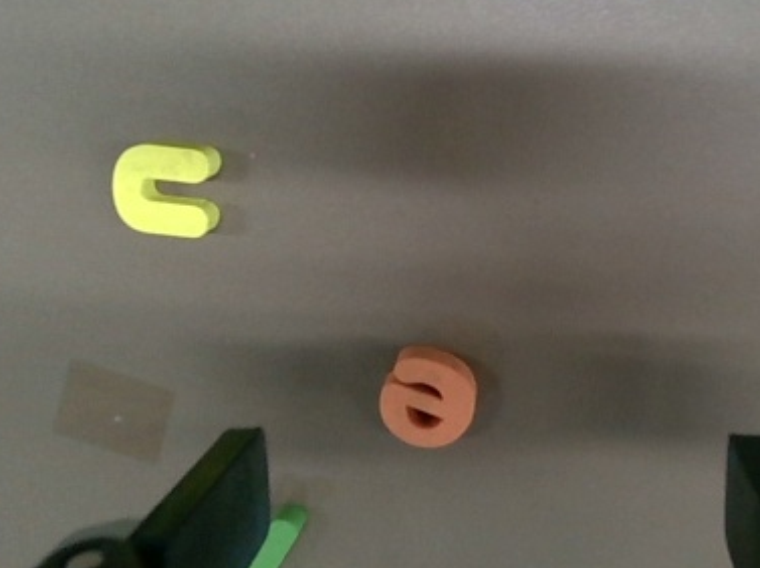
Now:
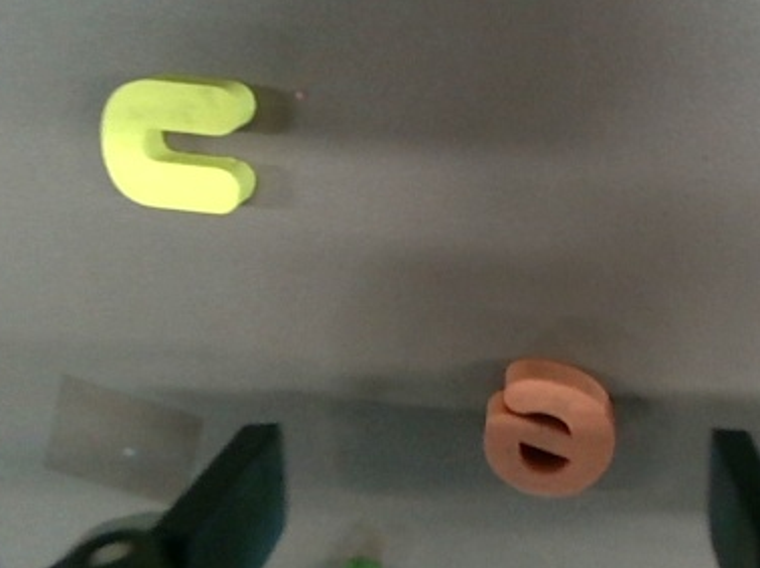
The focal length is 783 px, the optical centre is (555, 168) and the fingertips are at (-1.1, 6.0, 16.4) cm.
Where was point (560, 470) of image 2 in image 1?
[435, 426]
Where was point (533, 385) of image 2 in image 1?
[415, 363]
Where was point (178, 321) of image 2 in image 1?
[159, 317]
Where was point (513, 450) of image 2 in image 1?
[401, 411]
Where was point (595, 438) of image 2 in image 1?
[460, 401]
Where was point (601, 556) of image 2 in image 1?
[471, 495]
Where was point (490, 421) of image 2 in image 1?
[385, 390]
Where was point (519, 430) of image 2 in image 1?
[405, 395]
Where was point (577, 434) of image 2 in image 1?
[447, 399]
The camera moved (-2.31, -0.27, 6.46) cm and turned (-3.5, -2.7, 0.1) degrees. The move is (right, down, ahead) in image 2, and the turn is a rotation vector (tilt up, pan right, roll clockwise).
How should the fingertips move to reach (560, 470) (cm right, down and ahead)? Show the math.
Same point in image 1: (435, 426)
Lens distortion: small
With the camera's turn undone = (435, 426) rotated by (3.5, 2.7, -0.1) degrees = (475, 373)
Parallax in y = 373 - 470 = -97 px
Pixels from centre = 373 - 168 = 205 px
Depth = (focal length * move down - pixels from centre * move ahead) / parallax = (783 * (-0.27) - 205 * 6.46) / (-97) = (-211.41 - 1324.3) / (-97) = -1535.71 / (-97) = 15.8 cm
Right of the camera = (x - centre x) * depth / focal length = (560 - 555) * 15.8 / 783 = 0.1 cm
Down from the camera = (y - centre y) * depth / focal length = (470 - 168) * 15.8 / 783 = 6.1 cm
From the fingertips = (right, down, depth) - fingertips = (0.1, 6.1, 15.8) - (-1.1, 6.0, 16.4) = (1.2, 0.1, -0.6) cm
Between the fingers? yes
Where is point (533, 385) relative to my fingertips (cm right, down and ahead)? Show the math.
Same point in image 1: (415, 363)
Lens distortion: small
With the camera's turn undone = (415, 363) rotated by (3.5, 2.7, -0.1) degrees = (455, 312)
Parallax in x = 455 - 533 = -78 px
Pixels from centre = 455 - 555 = -100 px
Depth = (focal length * move right - pixels from centre * move ahead) / parallax = (783 * (-2.31) - (-100) * 6.46) / (-78) = (-1808.73 - (-646)) / (-78) = -1162.73 / (-78) = 14.9 cm
Right of the camera = (x - centre x) * depth / focal length = (533 - 555) * 14.9 / 783 = -0.4 cm
Down from the camera = (y - centre y) * depth / focal length = (385 - 168) * 14.9 / 783 = 4.1 cm
From the fingertips = (right, down, depth) - fingertips = (-0.4, 4.1, 14.9) - (-1.1, 6.0, 16.4) = (0.7, -1.9, -1.5) cm
Between the fingers? no
